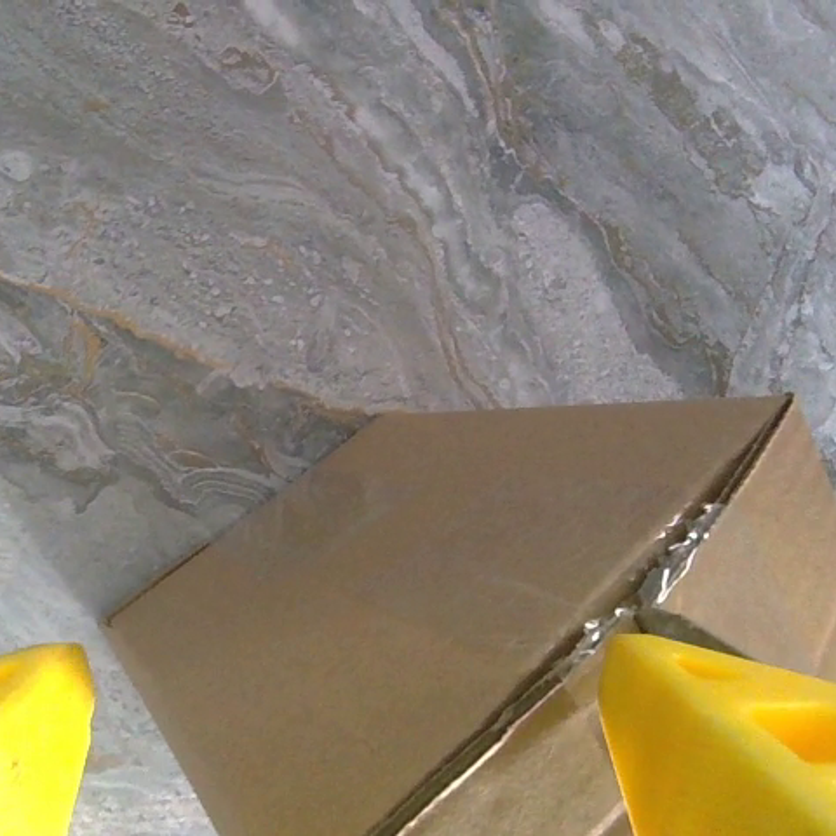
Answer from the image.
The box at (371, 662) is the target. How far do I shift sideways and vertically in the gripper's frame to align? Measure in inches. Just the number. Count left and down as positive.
-0.2, 0.9
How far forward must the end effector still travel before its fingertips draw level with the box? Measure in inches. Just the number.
1.0
